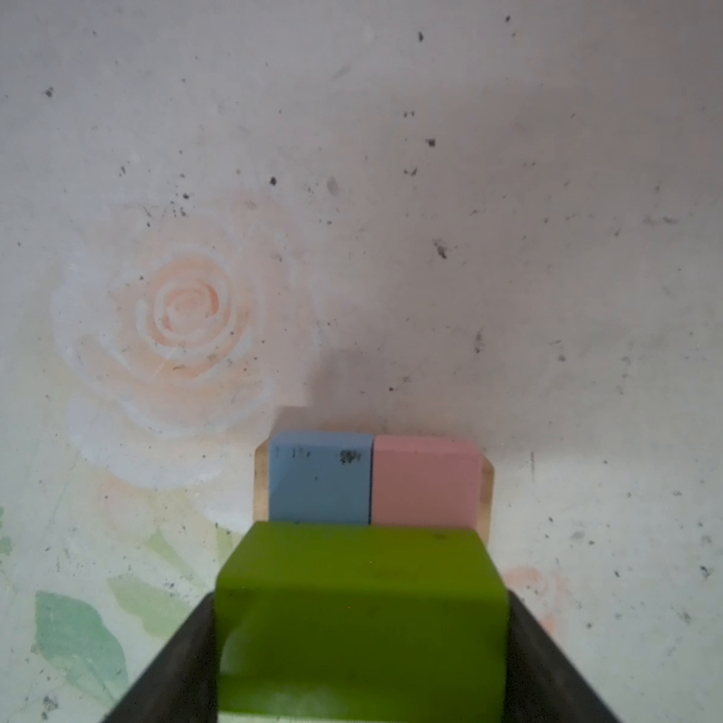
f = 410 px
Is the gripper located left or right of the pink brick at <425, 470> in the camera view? left
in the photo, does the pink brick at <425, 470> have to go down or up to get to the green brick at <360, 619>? down
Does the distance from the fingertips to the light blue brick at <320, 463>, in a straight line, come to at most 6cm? Yes
